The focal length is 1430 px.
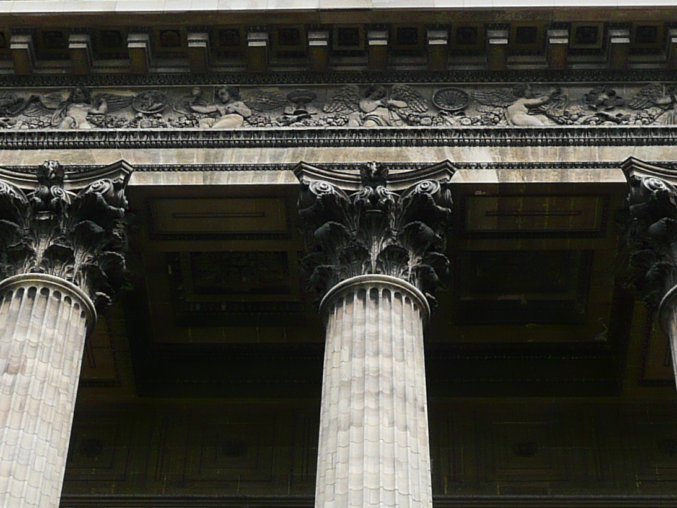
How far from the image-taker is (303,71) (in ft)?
61.0

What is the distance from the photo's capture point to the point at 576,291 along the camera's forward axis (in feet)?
64.0

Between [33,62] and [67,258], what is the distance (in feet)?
11.3

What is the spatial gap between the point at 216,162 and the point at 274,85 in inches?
62.6

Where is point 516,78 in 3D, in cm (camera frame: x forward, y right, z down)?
(1844, 231, -227)

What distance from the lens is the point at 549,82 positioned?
18.4 meters

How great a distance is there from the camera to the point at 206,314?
20.2 m

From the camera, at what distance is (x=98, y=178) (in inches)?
674

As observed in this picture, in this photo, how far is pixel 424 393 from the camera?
15.1 m

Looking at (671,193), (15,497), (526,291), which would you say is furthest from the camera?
(526,291)

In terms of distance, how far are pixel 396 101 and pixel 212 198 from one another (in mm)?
2684

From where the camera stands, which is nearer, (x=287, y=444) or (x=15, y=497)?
(x=15, y=497)

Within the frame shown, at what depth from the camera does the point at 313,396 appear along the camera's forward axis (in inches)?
809

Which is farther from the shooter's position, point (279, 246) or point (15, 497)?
point (279, 246)

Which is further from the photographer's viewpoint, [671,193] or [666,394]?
[666,394]

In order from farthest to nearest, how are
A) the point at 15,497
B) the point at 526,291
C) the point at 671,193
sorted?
the point at 526,291, the point at 671,193, the point at 15,497

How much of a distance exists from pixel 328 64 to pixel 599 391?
245 inches

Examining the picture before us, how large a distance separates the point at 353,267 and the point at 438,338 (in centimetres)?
441

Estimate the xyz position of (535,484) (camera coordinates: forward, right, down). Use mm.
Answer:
(19844, 2731, 3188)

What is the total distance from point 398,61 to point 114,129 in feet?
12.4

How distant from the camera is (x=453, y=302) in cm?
1972

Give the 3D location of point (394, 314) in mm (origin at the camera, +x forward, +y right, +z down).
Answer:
(15616, 610, 659)

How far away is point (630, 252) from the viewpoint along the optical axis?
1708cm
